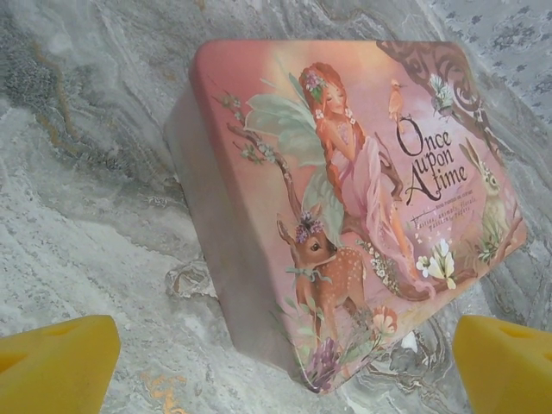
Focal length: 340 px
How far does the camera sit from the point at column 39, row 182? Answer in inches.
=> 7.3 inches
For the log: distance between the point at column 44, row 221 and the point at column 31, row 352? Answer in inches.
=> 5.4 inches
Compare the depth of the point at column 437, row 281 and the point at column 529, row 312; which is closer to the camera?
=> the point at column 437, row 281
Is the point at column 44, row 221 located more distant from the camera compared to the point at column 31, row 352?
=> yes
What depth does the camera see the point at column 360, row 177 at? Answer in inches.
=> 7.7 inches
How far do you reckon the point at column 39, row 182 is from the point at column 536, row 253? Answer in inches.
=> 22.5 inches
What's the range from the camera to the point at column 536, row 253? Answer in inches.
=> 18.2 inches
